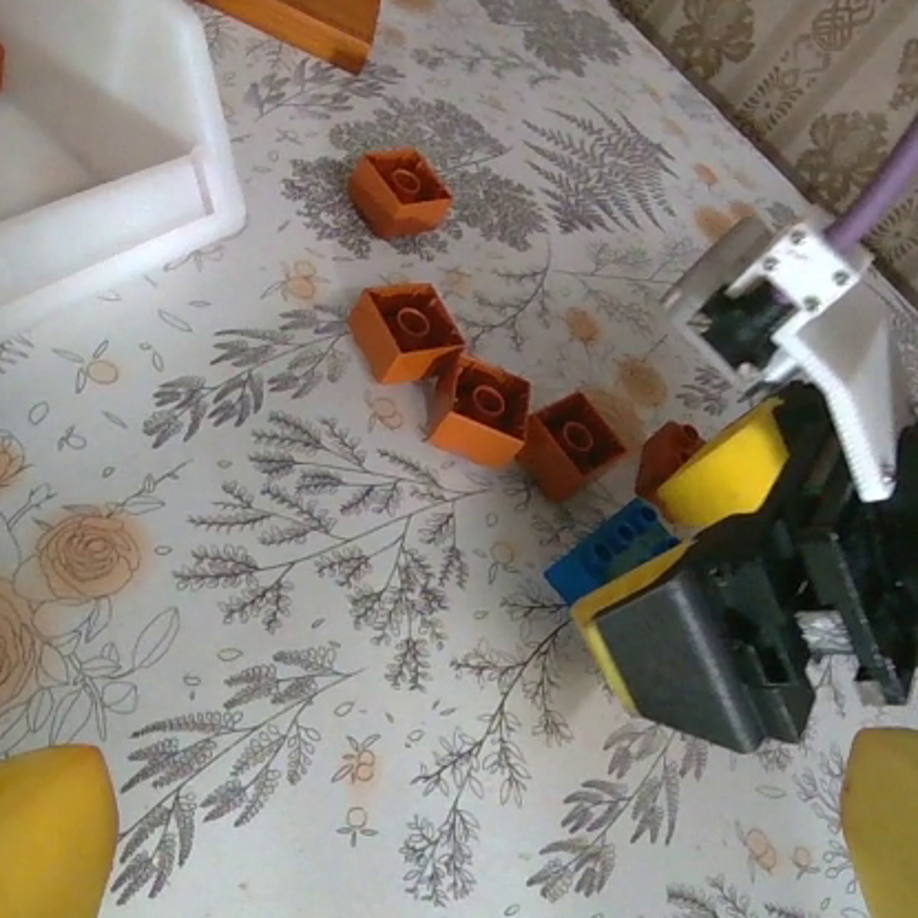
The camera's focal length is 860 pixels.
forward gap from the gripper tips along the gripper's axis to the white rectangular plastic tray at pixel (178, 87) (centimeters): 23
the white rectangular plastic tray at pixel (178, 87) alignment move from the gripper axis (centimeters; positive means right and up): -9, 6
